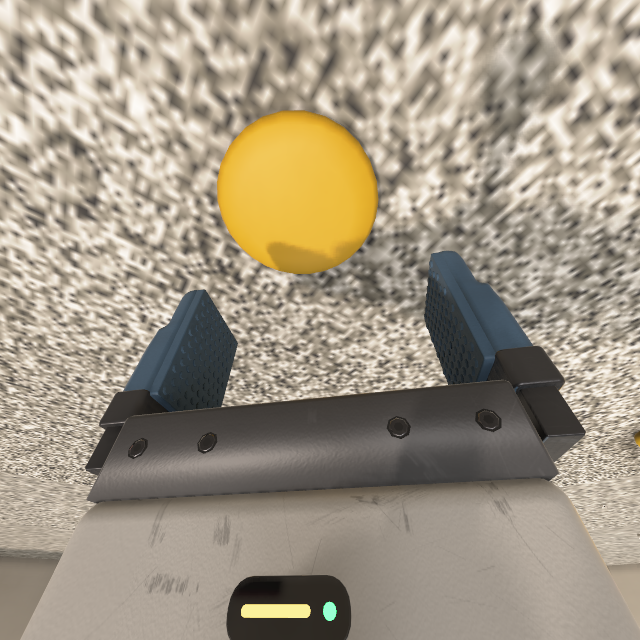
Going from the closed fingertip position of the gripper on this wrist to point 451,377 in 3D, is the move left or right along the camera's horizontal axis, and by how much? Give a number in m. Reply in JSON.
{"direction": "right", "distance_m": 0.049}

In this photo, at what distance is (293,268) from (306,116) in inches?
3.18

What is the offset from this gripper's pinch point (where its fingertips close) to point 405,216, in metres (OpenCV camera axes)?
(0.051, -0.055, 0.039)

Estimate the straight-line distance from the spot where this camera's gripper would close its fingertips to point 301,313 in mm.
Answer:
97

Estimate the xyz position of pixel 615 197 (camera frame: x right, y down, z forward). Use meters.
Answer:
(0.169, -0.070, 0.162)

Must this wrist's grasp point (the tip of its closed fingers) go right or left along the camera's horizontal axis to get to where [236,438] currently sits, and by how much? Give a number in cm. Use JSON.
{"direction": "left", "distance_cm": 1.9}

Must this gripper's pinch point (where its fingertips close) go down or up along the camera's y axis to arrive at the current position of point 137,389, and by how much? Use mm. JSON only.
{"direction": "down", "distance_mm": 29}

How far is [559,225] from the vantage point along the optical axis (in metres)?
0.17

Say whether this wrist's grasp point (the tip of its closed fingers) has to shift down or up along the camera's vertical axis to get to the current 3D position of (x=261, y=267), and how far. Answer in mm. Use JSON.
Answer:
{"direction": "up", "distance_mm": 29}

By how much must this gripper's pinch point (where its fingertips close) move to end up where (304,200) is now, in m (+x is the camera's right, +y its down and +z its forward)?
(-0.008, -0.056, 0.018)

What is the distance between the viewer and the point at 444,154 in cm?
14.7

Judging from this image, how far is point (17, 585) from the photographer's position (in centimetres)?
141.0

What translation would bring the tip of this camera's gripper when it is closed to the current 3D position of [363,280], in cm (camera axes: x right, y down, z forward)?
(3.1, -2.1, 7.3)

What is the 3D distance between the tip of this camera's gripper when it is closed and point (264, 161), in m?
0.07

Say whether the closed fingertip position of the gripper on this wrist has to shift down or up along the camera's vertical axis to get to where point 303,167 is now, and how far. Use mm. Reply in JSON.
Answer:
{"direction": "up", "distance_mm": 67}

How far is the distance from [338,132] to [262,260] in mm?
82

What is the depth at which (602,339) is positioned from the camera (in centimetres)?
24.9

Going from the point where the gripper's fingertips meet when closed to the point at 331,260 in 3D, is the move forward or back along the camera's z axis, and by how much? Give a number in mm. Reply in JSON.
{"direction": "forward", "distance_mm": 47}

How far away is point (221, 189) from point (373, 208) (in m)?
0.08

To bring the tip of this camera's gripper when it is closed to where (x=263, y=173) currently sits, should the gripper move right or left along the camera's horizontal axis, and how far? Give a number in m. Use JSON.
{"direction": "left", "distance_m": 0.028}
